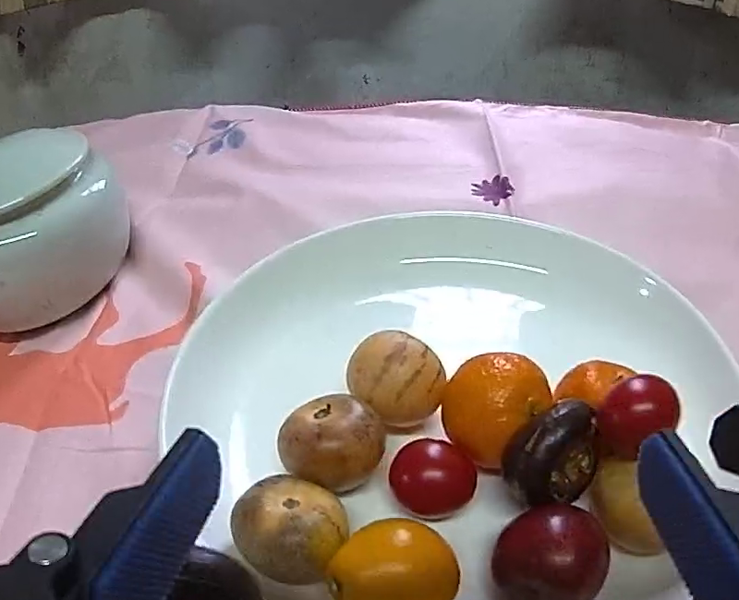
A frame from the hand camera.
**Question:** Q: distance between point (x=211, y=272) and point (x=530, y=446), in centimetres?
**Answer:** 21.3 centimeters.

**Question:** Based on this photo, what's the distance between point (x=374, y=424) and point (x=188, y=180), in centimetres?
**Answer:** 27.6 centimeters.

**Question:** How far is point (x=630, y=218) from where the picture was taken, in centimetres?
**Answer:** 35.9 centimeters.

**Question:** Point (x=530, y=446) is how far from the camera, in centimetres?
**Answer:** 18.2 centimeters.

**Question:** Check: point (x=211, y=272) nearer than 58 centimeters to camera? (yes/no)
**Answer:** Yes.

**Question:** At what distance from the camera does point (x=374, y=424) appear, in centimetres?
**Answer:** 21.0 centimeters.

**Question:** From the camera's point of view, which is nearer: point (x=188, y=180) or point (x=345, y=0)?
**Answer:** Point (x=188, y=180).

